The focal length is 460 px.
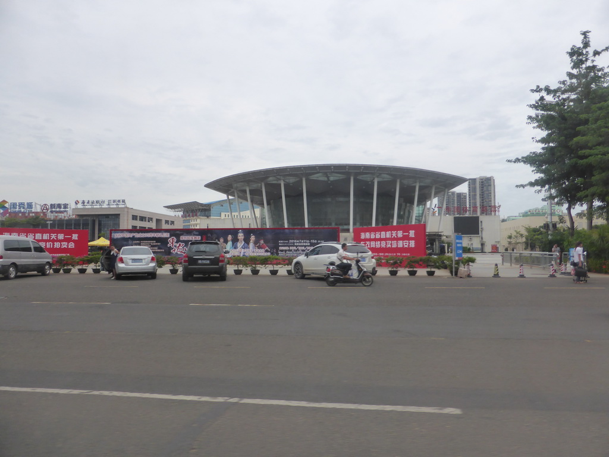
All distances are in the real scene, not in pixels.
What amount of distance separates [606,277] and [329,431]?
2232 cm

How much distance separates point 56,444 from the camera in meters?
3.47

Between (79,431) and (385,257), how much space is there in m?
26.4

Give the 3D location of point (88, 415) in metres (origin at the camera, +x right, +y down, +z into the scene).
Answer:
(-1.89, 1.64, 4.05)

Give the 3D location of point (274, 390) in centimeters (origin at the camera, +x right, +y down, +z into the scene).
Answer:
(-31, 166, 475)

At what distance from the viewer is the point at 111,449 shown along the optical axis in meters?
3.39

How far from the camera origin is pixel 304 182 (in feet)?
202

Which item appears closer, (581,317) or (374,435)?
(374,435)

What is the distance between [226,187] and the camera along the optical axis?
72.3 meters

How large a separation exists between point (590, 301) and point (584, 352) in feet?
22.2

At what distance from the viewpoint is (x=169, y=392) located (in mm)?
4672

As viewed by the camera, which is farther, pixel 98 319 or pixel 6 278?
pixel 6 278

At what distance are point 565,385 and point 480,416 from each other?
1.51 metres

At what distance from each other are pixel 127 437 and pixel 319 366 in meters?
2.61

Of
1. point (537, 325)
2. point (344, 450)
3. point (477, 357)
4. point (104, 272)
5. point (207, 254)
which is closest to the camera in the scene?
point (344, 450)

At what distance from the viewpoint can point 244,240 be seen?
32312mm

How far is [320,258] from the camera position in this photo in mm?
19250

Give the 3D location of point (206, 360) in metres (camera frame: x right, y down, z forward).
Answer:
(-1.27, 1.72, 5.98)

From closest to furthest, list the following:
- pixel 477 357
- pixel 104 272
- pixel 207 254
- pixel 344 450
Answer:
1. pixel 344 450
2. pixel 477 357
3. pixel 207 254
4. pixel 104 272

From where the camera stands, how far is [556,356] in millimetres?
6172

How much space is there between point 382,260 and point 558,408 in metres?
24.2

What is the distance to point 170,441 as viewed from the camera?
3.51m

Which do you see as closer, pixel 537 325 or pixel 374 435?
pixel 374 435
